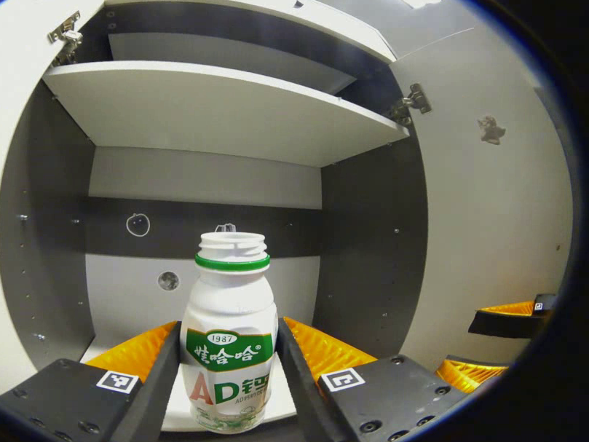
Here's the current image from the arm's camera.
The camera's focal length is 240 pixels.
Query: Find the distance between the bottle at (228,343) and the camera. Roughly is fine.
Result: 4 inches.
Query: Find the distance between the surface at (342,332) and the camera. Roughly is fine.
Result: 17 inches.
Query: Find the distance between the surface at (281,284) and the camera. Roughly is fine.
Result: 19 inches.
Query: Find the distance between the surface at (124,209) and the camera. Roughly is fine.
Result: 13 inches.
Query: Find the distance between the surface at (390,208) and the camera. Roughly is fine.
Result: 15 inches.
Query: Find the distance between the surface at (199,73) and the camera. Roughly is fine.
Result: 7 inches.
